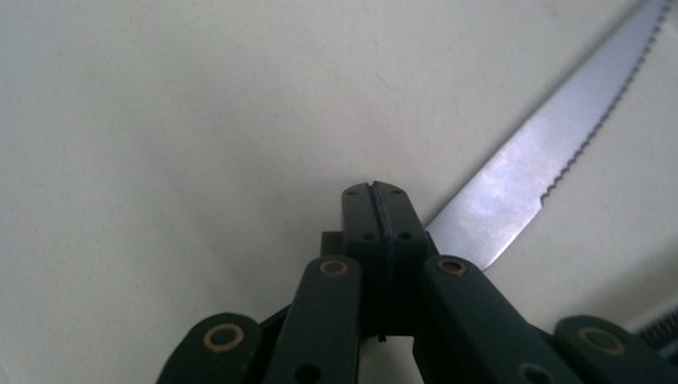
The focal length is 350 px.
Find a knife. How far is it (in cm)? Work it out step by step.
Pixel: (493, 208)
Opposite edges: (537, 109), (581, 150)
Size in the image = sqrt((581 - 537)^2 + (150 - 109)^2) = 60 px
Physical size ≈ 1.8 cm
Depth = focal length * physical size / size in the image = 350 * 1.8 / 60 = 10.5 cm
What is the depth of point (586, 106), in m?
0.103
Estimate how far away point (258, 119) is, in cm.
11.9
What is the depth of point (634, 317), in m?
0.099
